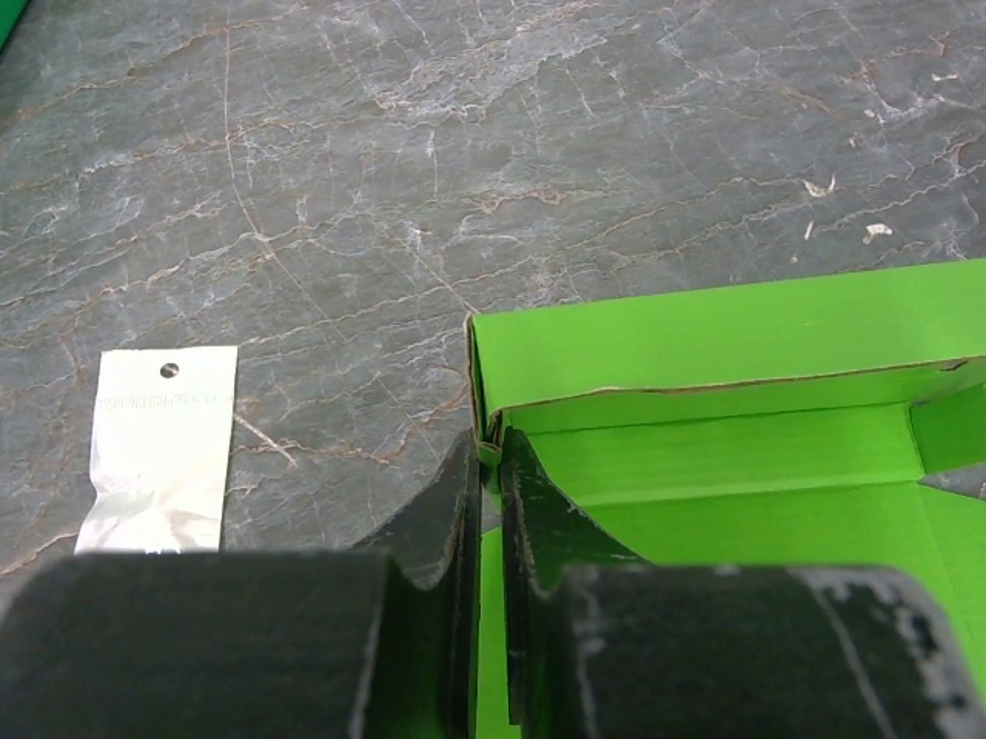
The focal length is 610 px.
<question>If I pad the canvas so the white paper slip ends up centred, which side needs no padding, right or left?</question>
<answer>right</answer>
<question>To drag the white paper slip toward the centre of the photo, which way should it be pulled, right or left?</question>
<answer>right</answer>
